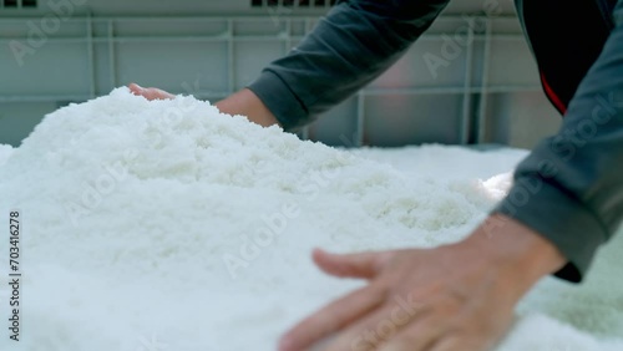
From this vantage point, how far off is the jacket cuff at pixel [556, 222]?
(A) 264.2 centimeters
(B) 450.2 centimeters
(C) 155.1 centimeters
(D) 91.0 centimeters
D
